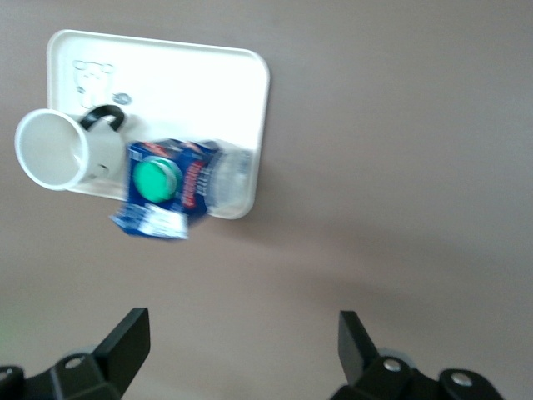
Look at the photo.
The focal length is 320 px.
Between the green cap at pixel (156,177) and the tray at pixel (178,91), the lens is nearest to the green cap.
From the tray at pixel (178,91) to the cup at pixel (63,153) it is 174 mm.
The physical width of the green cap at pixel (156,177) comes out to 34 mm.
